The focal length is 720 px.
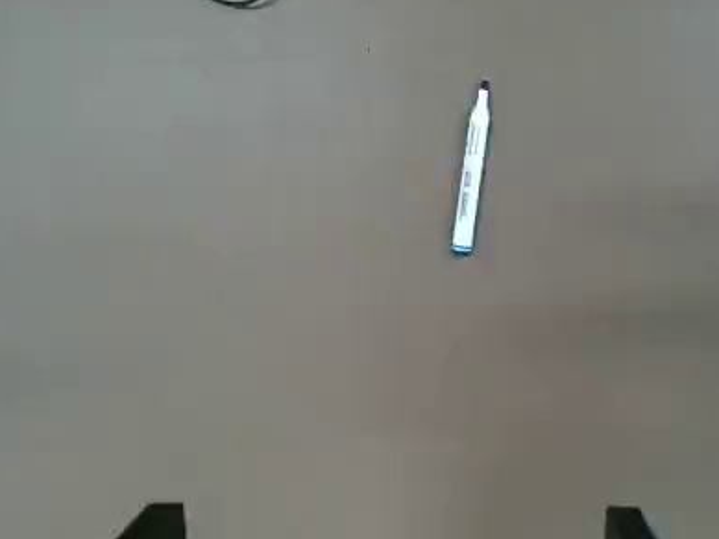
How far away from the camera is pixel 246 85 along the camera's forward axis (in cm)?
58.1

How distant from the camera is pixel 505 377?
595 mm

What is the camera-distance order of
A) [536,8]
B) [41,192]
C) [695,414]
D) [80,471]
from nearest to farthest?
1. [536,8]
2. [695,414]
3. [41,192]
4. [80,471]

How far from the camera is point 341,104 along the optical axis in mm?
574

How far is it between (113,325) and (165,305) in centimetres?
5.0

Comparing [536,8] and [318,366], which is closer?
[536,8]

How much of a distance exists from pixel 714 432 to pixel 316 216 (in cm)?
38.3

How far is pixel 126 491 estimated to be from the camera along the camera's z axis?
659 mm

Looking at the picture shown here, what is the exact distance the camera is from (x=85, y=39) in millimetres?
592

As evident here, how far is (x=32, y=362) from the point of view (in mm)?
647

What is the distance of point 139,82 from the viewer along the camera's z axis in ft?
1.942

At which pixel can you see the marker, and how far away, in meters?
(474, 174), 0.562 meters

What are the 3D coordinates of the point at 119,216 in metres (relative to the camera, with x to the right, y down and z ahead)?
(-0.195, -0.043, 0.614)

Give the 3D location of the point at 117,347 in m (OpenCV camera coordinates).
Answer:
(-0.204, 0.067, 0.635)

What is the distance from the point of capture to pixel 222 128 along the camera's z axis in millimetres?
590

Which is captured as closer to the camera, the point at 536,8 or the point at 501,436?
the point at 536,8

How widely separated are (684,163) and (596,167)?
7.0 centimetres

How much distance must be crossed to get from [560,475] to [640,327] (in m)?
0.147
